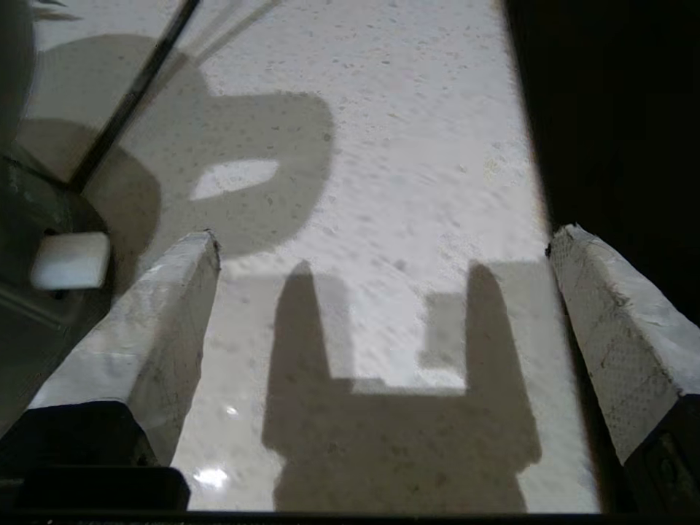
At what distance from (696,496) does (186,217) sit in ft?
0.613

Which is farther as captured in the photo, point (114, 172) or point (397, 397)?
point (114, 172)

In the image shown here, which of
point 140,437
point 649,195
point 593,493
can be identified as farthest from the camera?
point 649,195

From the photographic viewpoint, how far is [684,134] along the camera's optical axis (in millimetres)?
189

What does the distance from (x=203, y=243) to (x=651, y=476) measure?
101mm

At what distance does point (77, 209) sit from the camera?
189 mm

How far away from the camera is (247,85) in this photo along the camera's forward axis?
23.0cm

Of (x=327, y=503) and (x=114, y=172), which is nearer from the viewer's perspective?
(x=327, y=503)

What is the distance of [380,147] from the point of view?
0.204m

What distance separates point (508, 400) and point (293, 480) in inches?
2.94

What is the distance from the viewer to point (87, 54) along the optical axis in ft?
0.824

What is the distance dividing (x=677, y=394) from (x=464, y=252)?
11.0cm

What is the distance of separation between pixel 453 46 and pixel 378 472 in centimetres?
18.9

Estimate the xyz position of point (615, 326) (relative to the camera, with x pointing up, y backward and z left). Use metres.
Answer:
(-0.012, -0.091, -0.051)

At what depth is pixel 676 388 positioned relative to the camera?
72mm

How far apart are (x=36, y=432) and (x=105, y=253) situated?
9.9 cm

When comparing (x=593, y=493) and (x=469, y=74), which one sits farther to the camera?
(x=469, y=74)

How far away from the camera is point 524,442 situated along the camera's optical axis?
150 millimetres

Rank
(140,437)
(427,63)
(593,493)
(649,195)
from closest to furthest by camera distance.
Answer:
1. (140,437)
2. (593,493)
3. (649,195)
4. (427,63)

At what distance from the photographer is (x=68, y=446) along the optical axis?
6.5 centimetres

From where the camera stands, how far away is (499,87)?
0.695ft

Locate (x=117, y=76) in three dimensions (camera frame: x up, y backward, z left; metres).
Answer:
(0.096, -0.243, 0.120)

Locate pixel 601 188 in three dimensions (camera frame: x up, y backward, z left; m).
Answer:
(0.028, -0.182, -0.096)
